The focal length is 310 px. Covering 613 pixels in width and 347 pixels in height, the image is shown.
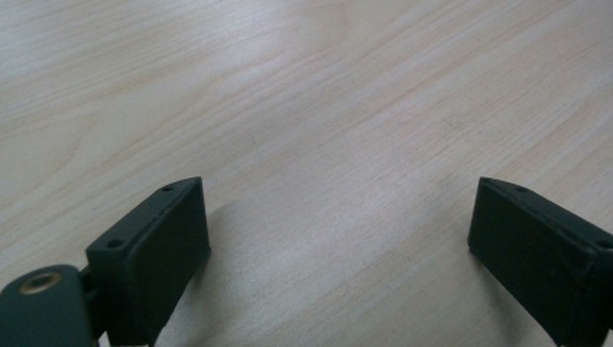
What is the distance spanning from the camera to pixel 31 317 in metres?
0.049

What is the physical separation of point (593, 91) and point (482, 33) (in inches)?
2.20

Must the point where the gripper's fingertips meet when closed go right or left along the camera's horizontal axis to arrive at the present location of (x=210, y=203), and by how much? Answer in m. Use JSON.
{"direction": "left", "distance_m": 0.046}

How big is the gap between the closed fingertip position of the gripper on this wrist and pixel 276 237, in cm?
2.5

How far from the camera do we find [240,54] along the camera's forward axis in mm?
152

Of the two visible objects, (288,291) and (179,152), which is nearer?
(288,291)

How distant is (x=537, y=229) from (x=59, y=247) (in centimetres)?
14.5

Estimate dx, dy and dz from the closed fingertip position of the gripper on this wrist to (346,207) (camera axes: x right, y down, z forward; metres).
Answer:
(0.005, 0.005, 0.003)

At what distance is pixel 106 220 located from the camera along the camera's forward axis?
0.115 metres

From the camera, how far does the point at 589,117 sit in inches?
5.31

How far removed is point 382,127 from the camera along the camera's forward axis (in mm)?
133

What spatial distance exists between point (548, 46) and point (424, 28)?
0.061 metres

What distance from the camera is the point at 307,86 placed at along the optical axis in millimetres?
143

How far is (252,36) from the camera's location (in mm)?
158

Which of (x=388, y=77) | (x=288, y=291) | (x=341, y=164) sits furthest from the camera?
(x=388, y=77)

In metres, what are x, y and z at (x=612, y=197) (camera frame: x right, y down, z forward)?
(0.115, 0.009, 0.118)

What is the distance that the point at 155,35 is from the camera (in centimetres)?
15.8

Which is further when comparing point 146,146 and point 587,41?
point 587,41

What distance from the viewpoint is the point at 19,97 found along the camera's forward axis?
0.140 metres

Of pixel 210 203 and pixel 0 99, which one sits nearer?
pixel 210 203

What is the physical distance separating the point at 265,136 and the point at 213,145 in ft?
0.071

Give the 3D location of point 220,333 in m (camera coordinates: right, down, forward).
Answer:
(-0.027, 0.051, 0.099)

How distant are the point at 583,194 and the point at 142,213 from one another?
5.91 inches

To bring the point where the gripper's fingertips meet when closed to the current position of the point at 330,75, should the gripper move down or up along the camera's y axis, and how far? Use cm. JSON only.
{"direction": "up", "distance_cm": 5.3}

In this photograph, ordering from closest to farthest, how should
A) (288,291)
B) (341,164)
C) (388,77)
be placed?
(288,291) < (341,164) < (388,77)

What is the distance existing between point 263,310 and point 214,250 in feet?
0.087

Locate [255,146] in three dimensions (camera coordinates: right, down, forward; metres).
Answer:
(-0.021, -0.011, 0.128)
